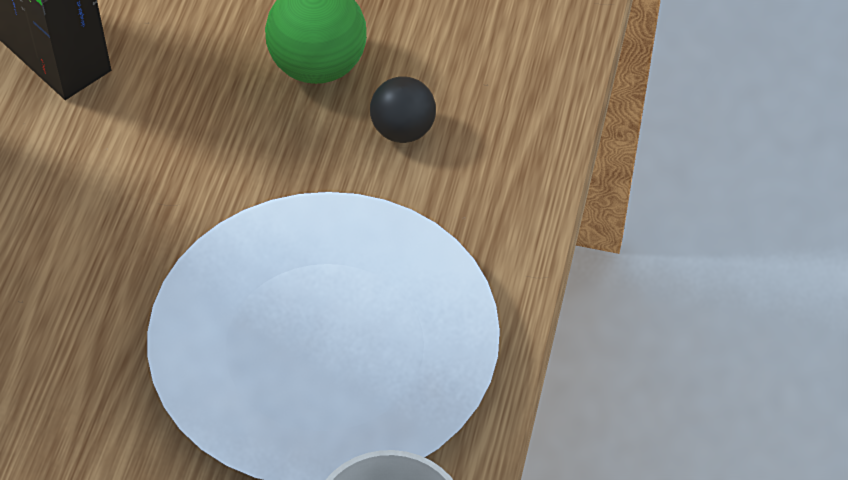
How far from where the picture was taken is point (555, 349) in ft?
5.843

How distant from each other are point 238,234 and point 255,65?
0.505ft

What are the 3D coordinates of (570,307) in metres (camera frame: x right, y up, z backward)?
(0.150, -0.069, -1.811)

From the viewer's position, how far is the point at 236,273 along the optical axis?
107.6 cm

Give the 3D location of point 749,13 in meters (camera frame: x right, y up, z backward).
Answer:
(0.379, 0.263, -2.056)

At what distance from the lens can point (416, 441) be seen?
3.282 feet

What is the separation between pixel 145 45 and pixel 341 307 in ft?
0.845

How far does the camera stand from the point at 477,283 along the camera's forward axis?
1.062 metres

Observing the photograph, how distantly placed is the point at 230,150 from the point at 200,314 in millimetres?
136

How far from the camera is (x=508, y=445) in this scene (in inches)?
40.04

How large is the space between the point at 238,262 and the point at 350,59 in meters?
0.161

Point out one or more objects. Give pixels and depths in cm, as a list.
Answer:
- plate (322,335): 105.6 cm

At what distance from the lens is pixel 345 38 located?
1136 millimetres

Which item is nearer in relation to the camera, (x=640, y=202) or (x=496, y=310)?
(x=496, y=310)

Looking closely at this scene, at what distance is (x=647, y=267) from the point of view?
184.1cm

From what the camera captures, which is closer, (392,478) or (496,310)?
(392,478)

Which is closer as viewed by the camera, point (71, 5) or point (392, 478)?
point (392, 478)

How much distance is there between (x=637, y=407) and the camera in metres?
1.741
